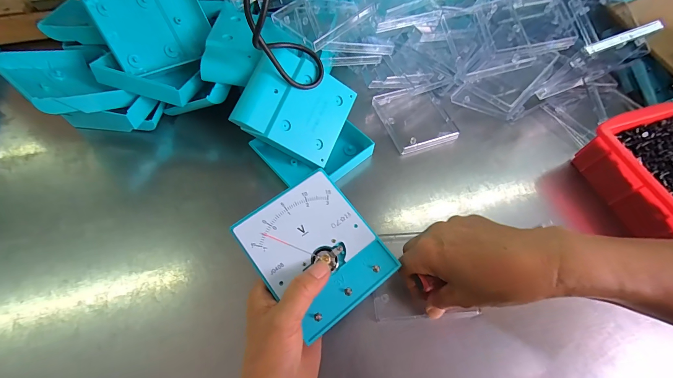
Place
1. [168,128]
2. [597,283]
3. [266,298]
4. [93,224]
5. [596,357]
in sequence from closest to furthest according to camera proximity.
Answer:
[597,283] < [266,298] < [596,357] < [93,224] < [168,128]

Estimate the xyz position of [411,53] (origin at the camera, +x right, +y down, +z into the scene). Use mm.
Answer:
(107, -194, 424)

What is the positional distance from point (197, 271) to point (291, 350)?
0.147 metres

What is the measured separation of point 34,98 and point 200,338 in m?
0.278

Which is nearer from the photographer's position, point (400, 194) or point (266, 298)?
point (266, 298)

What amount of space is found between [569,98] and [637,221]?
0.649ft

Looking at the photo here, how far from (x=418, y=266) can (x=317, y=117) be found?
0.195 m

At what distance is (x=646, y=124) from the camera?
33.7 cm

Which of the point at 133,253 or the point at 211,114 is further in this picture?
the point at 211,114

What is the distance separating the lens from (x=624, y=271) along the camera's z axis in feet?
0.584

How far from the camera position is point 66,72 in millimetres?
358

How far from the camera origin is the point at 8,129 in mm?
386

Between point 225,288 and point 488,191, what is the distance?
310 mm

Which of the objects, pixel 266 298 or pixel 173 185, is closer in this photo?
pixel 266 298

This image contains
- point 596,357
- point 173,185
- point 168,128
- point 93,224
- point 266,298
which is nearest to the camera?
point 266,298

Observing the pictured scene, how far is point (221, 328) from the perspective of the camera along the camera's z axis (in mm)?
278

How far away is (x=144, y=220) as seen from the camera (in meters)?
0.319

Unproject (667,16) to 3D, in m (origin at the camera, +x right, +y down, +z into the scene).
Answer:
(0.529, -0.276, 0.476)

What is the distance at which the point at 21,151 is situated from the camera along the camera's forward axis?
1.191 feet

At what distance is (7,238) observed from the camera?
308 mm

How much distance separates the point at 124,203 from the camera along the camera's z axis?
0.333 m

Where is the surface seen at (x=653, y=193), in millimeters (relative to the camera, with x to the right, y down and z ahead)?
(312, 5, 293)
